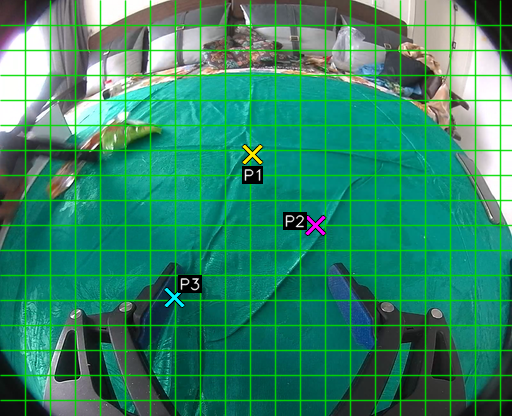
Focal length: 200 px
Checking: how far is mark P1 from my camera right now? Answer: 18.8 centimeters
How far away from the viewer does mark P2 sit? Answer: 13.8 centimeters
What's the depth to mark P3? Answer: 9.6 centimeters
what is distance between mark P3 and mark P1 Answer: 14.5 centimeters
